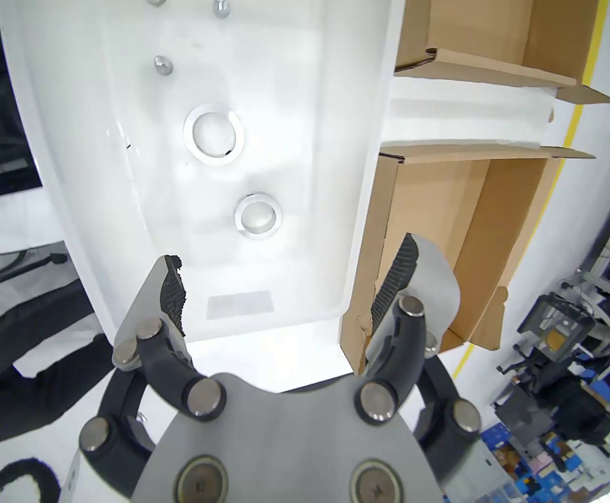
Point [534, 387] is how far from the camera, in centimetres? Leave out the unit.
264.2
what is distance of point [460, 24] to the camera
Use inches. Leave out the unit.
8.1
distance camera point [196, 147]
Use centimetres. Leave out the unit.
19.4
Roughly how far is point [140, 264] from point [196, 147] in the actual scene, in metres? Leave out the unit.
0.142
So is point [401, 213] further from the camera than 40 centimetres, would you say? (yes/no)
no
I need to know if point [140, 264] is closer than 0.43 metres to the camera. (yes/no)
yes
